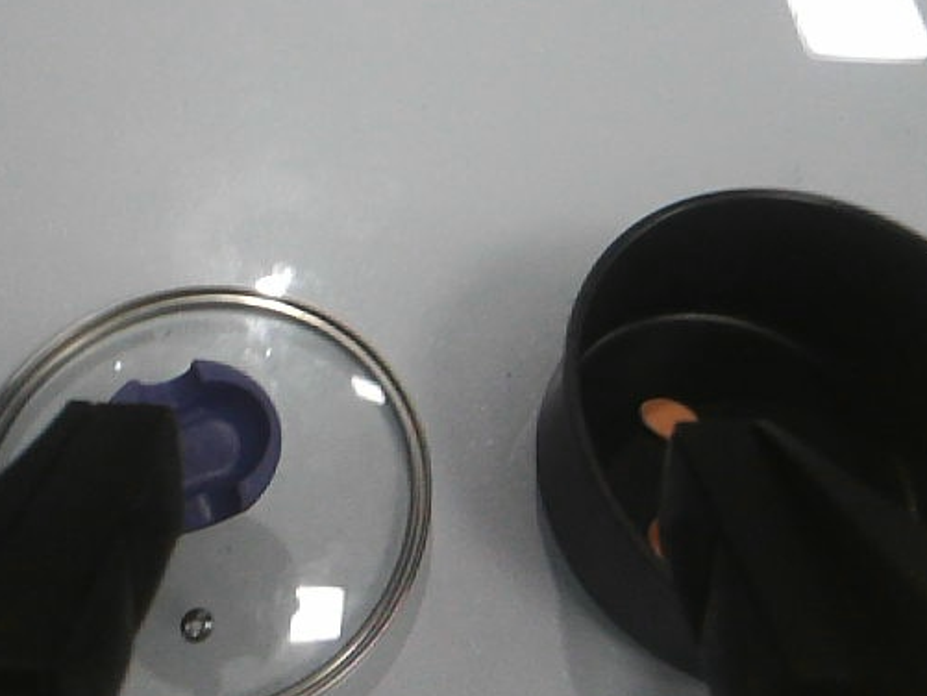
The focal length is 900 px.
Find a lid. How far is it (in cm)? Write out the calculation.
Position in the image: (280, 591)
Endpoints: (89, 318), (337, 680)
Size in the image = sqrt((337 - 89)^2 + (680 - 318)^2) = 439 px
Real size: about 17.6 cm
Depth = focal length * real size / size in the image = 900 * 17.6 / 439 = 36.1 cm
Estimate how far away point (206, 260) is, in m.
0.406
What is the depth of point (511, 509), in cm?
35.9
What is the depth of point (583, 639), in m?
0.336
